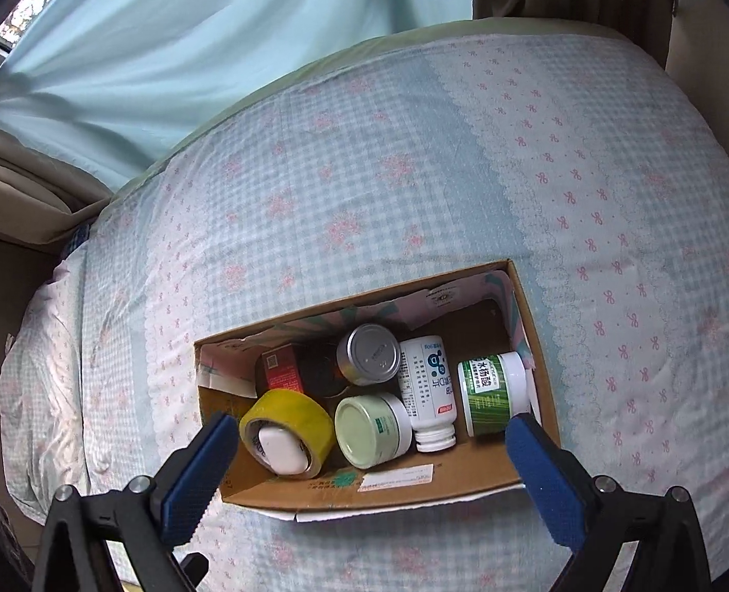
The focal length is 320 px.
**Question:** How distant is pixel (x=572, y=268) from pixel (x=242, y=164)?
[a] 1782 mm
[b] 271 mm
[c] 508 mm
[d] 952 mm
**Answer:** [c] 508 mm

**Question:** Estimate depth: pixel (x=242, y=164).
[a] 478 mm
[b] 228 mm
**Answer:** [a] 478 mm

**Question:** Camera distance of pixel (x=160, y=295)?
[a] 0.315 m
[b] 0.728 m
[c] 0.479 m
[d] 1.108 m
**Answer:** [c] 0.479 m

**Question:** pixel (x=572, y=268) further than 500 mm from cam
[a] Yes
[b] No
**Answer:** [b] No

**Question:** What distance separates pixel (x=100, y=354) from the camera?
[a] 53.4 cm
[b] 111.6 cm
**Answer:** [a] 53.4 cm

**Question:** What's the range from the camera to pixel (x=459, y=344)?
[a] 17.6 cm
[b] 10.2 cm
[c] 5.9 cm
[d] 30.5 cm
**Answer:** [d] 30.5 cm

